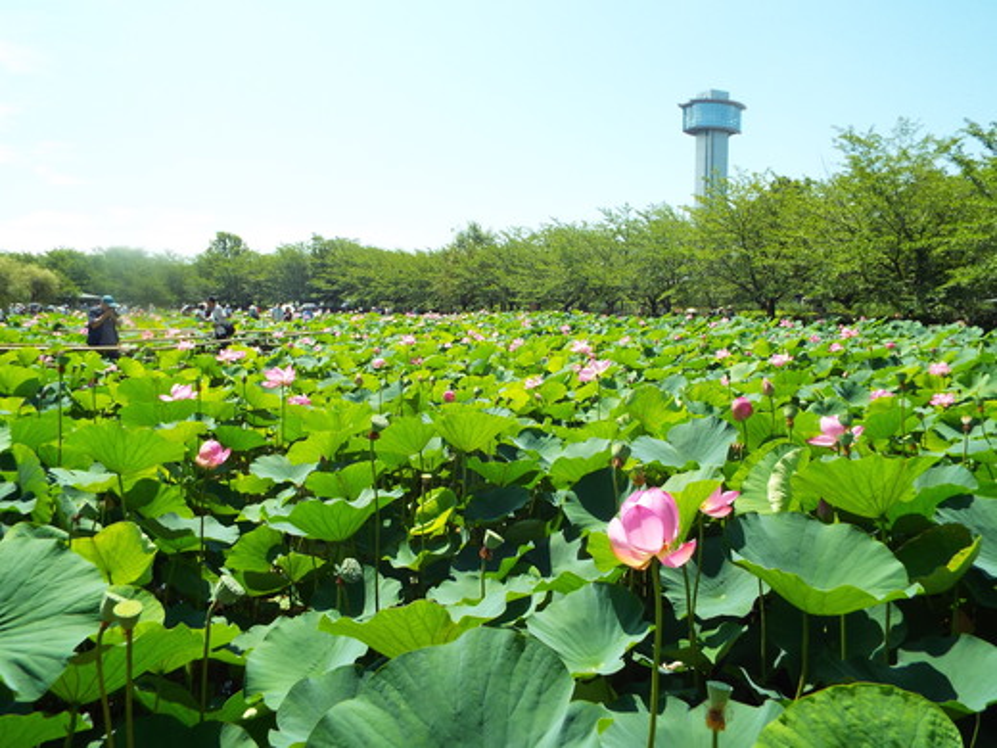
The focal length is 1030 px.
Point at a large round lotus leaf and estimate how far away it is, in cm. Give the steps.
Position in the image: (817, 562)
Edges: (727, 534), (907, 591)
Apparent size = √((907 − 727)² + (591 − 534)²) = 189 px
Physical size ≈ 48.9 cm
Distance from the camera = focal length × physical size / apparent size = 1030 × 48.9 / 189 = 266.5 cm
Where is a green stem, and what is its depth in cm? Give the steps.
Position in the image: (206, 662)
Edges: (200, 722), (211, 603)
Apparent size = √((211 − 200)² + (722 − 603)²) = 120 px
Physical size ≈ 28.7 cm
Distance from the camera = focal length × physical size / apparent size = 1030 × 28.7 / 120 = 246.3 cm
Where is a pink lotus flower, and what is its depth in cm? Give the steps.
Position in the image: (649, 530)
Edges: (624, 501), (677, 566)
Apparent size = √((677 − 624)² + (566 − 501)²) = 84 px
Physical size ≈ 18.0 cm
Distance from the camera = focal length × physical size / apparent size = 1030 × 18.0 / 84 = 220.7 cm
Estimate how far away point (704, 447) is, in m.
4.018
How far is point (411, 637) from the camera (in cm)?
235.6
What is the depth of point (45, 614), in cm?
226.1
